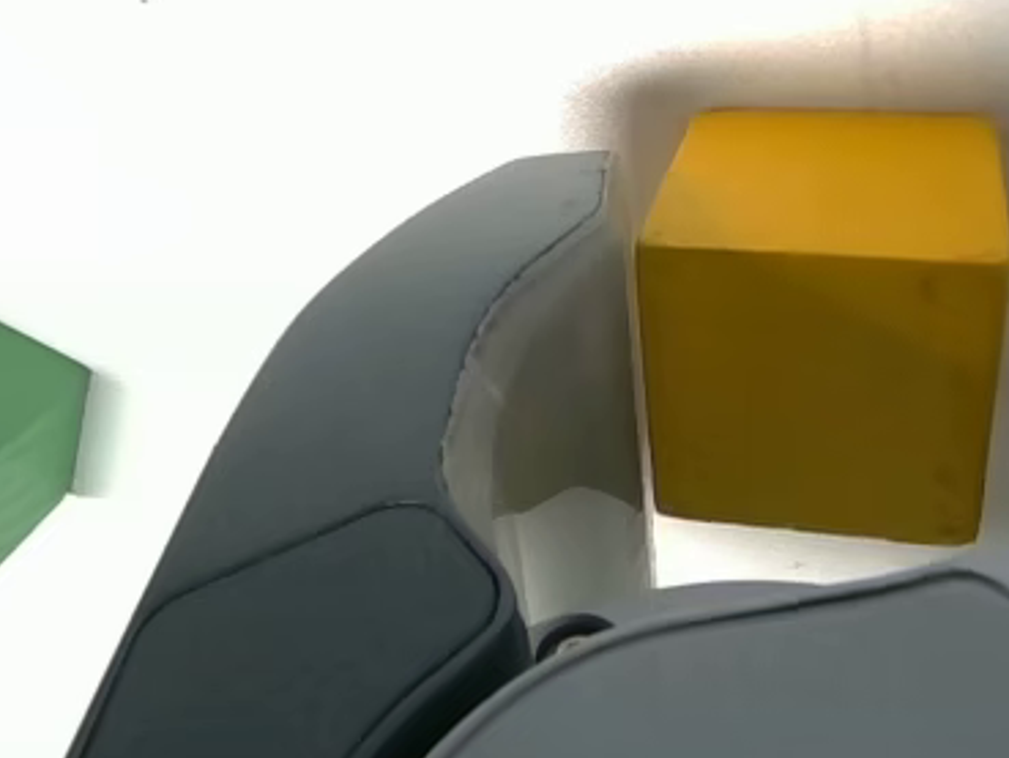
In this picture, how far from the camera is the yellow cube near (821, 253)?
4.4 inches

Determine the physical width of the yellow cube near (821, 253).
1.5 inches

